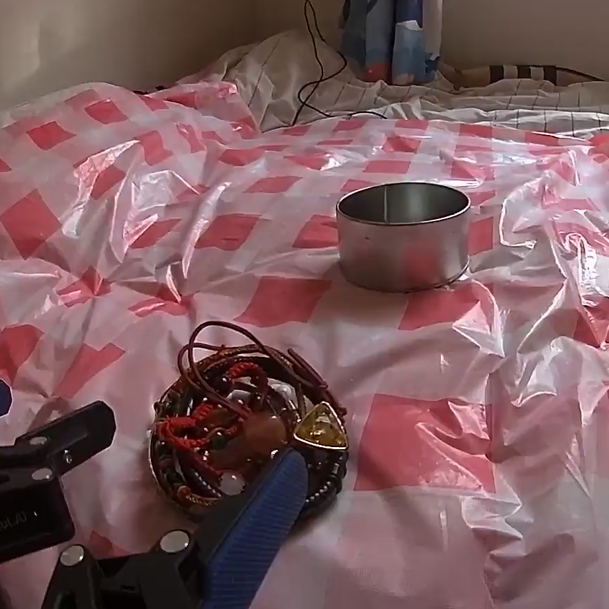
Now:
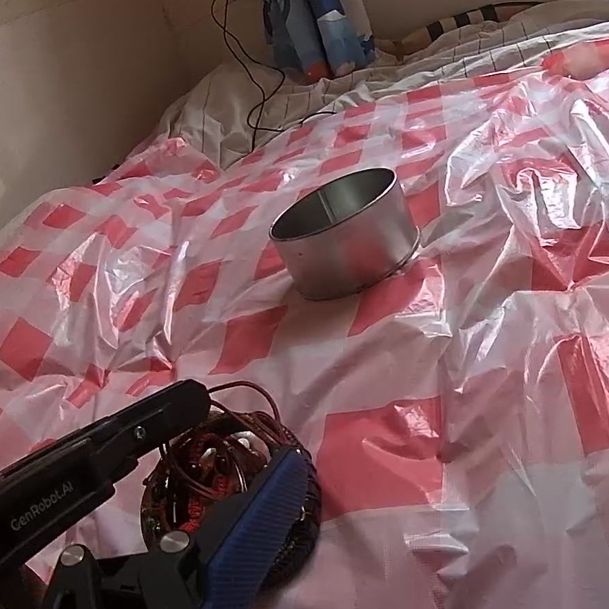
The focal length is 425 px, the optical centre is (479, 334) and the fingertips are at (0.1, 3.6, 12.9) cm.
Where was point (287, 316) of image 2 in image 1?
[331, 291]
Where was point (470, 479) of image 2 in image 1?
[521, 479]
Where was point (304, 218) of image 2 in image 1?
[369, 207]
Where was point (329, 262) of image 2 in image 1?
[389, 256]
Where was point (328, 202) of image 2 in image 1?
[390, 200]
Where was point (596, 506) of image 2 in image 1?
out of view
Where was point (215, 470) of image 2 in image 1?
[248, 406]
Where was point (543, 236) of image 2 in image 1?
[585, 297]
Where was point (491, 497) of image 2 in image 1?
[550, 494]
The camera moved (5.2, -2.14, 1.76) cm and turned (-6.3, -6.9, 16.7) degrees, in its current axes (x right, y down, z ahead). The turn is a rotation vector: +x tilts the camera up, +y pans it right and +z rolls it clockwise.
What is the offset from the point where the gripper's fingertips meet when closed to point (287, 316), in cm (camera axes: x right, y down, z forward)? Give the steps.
Match in image 1: (331, 291)
Lens distortion: too large to triangulate
Depth ≈ 26.2 cm
Right of the camera ≈ -12.7 cm
Down from the camera ≈ -1.2 cm
Offset = (right, down, depth) - fingertips = (-12.7, -1.2, 26.2) - (0.1, 3.6, 12.9) = (-12.8, -4.8, 13.3) cm
Between the fingers? no
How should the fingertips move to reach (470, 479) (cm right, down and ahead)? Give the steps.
Match in image 1: (521, 479)
Lens distortion: small
Corrected for the turn = (521, 479) rotated by (6.3, 6.9, -16.7) degrees = (604, 407)
Parallax in x = 604 - 470 = 134 px
Pixels from centre = 604 - 479 = 125 px
Depth = (focal length * move right - pixels from centre * move ahead) / parallax = (425 * 5.2 - 125 * 1.76) / 134 = (2210 - 220) / 134 = 1990 / 134 = 14.9 cm
Right of the camera ≈ -0.3 cm
Down from the camera ≈ 5.3 cm
Offset = (right, down, depth) - fingertips = (-0.3, 5.3, 14.9) - (0.1, 3.6, 12.9) = (-0.4, 1.7, 2.0) cm
Between the fingers? no
